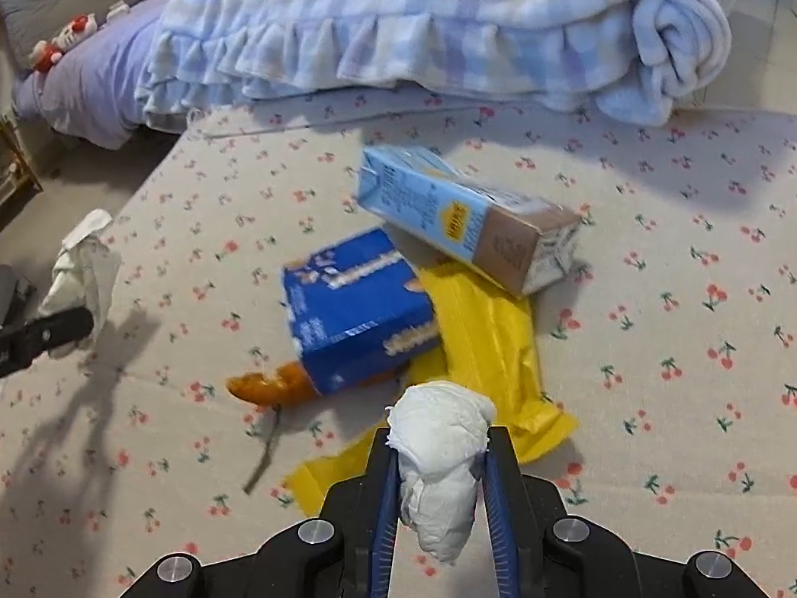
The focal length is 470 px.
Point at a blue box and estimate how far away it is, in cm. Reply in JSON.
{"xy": [355, 312], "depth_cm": 18.9}
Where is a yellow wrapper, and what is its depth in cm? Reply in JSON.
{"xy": [486, 351], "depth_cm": 20.8}
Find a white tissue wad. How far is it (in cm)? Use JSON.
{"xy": [441, 487], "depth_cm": 10.1}
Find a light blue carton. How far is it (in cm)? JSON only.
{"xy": [462, 222], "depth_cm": 21.9}
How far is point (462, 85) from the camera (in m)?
0.305
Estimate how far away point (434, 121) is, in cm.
35.3
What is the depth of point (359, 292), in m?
0.202
